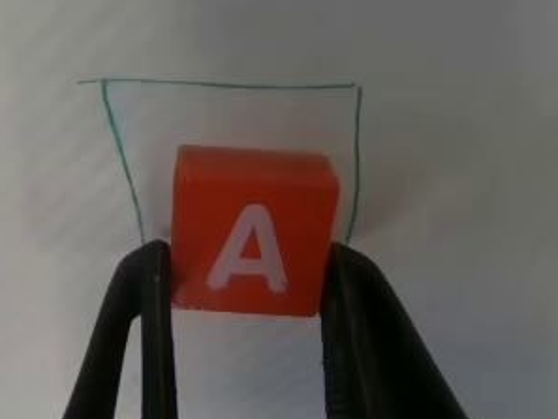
| width across the block at [252, 196] | 2.9 centimeters. |
